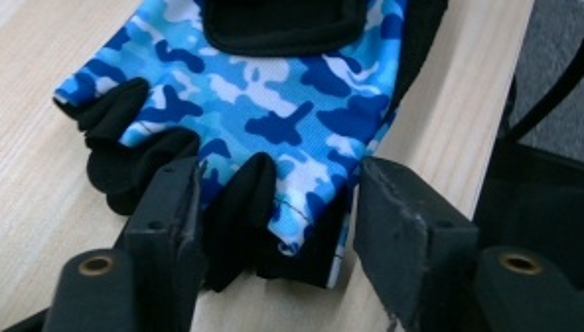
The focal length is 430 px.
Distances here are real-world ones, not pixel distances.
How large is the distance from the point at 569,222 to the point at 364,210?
7.14 inches

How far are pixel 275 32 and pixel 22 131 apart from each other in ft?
0.317

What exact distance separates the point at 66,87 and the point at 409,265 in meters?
0.102

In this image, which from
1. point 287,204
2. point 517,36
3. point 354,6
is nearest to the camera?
point 287,204

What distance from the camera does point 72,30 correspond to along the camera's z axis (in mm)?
165

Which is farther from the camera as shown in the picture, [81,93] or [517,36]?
[517,36]

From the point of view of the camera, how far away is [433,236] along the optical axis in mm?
70

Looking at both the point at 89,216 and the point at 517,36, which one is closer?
the point at 89,216

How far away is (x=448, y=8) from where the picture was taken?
163 mm

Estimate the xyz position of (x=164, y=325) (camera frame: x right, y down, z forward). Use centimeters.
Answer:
(-2.1, 2.7, 7.0)

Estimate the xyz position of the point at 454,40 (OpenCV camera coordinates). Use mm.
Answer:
(57, -44, 156)

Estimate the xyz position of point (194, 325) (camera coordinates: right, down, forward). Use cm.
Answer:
(-2.7, 4.3, 11.5)

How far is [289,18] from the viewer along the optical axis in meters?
0.131

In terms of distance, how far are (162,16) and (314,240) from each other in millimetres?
82

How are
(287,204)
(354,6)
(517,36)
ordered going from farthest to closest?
1. (517,36)
2. (354,6)
3. (287,204)

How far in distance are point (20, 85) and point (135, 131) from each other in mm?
76

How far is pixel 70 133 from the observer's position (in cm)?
14.3

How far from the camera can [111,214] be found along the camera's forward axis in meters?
0.129

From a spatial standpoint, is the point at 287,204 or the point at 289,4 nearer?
the point at 287,204

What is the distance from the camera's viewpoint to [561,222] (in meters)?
0.228

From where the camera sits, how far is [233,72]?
12.5 centimetres

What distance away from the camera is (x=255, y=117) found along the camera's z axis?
0.387 feet

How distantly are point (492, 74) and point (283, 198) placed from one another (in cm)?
9.1
